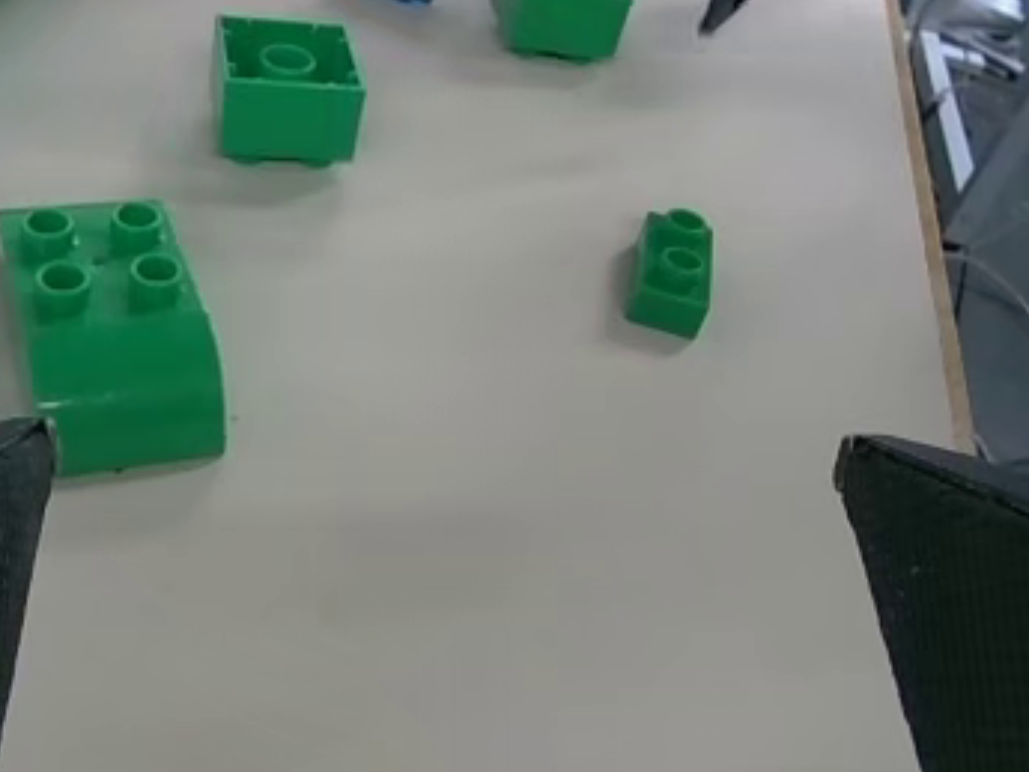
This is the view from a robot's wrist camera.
The green block @ [111, 320] is roughly 2.9 centimeters across.
